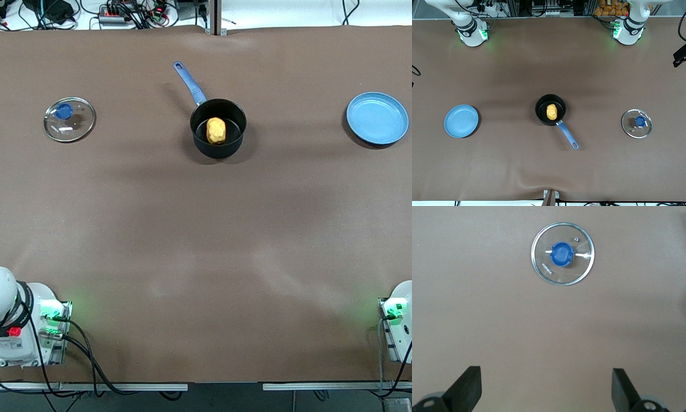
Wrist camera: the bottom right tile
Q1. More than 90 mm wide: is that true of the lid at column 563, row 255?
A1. yep

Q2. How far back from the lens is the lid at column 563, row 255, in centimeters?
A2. Relative to the camera, the lid at column 563, row 255 sits at a depth of 55.8 cm.

